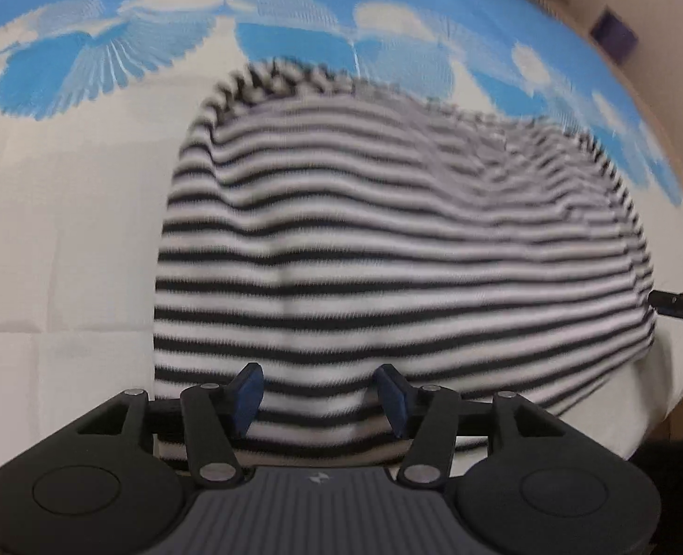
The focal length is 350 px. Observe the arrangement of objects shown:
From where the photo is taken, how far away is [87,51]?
0.785 ft

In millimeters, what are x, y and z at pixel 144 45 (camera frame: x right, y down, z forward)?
(-200, -245, 259)

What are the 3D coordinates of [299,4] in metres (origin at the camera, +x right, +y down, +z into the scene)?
(-0.051, -0.370, 0.362)

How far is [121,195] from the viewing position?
20.2 centimetres

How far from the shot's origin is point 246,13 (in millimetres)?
323

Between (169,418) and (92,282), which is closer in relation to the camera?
(169,418)

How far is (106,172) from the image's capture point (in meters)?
0.204

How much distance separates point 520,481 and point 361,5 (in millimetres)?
570

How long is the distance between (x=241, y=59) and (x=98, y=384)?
307mm

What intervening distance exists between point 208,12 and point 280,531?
0.469 m

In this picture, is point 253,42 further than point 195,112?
Yes

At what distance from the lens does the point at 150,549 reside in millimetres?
35

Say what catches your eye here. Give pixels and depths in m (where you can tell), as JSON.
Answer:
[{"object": "striped garment", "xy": [401, 255]}, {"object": "cream-and-blue bedcover", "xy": [51, 255], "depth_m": 0.172}]

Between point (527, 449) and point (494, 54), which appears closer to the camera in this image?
point (527, 449)

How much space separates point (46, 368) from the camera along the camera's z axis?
0.149m

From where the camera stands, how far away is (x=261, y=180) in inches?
7.31

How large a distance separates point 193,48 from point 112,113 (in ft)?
0.382

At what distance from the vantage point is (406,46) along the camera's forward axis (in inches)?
15.05
